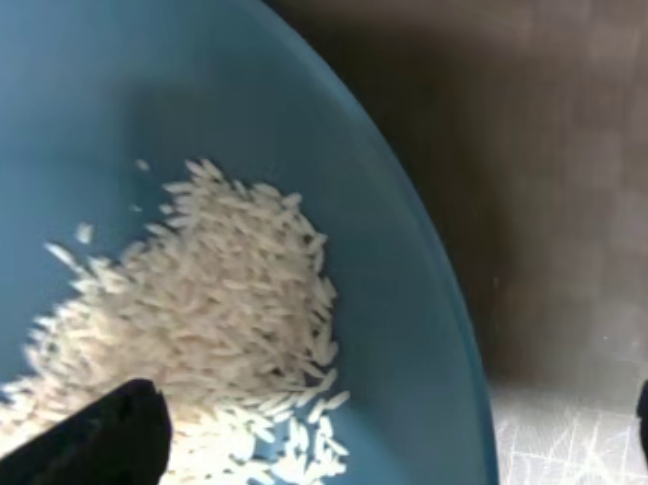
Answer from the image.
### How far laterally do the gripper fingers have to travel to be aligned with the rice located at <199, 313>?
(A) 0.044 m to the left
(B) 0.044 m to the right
(A)

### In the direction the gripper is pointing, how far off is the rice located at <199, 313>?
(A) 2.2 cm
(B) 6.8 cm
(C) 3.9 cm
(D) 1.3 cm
(C)

